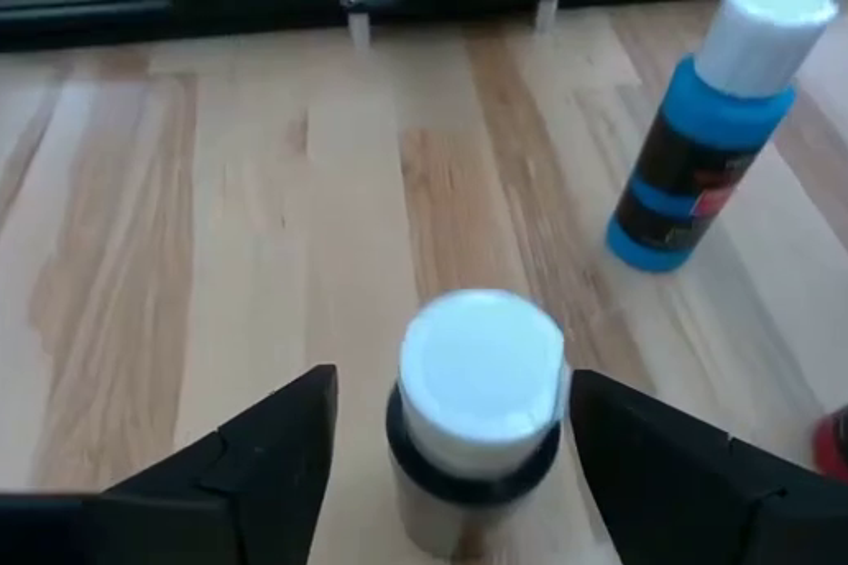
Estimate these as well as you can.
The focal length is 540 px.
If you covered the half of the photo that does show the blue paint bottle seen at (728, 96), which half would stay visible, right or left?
left
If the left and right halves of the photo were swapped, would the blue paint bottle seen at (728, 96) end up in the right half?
no
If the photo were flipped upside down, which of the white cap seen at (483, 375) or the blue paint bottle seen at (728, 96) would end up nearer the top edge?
the white cap
